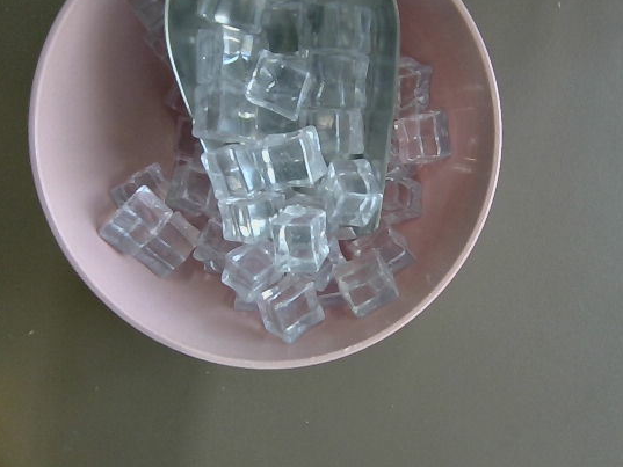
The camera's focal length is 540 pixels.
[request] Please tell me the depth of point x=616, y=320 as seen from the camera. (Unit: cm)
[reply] Roughly 33.4 cm.
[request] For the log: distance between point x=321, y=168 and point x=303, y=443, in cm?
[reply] That's roughly 19.4 cm.
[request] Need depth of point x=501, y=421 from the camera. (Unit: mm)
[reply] Maybe 341 mm.
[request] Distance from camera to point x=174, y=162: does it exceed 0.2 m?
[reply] yes
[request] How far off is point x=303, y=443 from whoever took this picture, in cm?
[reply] I'd say 34.2 cm.
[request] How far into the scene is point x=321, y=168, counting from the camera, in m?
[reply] Estimated at 0.234 m.
